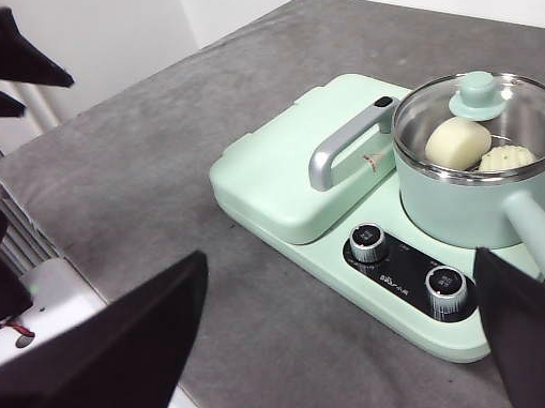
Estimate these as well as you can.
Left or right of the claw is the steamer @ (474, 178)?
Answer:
Right, I think.
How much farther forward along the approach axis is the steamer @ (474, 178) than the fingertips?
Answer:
24.7 centimeters ahead.
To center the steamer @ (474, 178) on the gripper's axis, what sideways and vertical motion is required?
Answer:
The gripper should go 10.9 centimeters to the right and 8.9 centimeters down.
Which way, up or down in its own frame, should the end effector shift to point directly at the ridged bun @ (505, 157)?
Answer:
Go down.
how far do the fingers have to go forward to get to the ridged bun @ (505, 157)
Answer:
Close to 29.4 centimeters.
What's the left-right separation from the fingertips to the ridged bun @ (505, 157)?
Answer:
It comes to 14.9 centimeters to the right.
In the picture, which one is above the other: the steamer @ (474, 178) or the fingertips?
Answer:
In the picture, the steamer @ (474, 178) is above the fingertips.
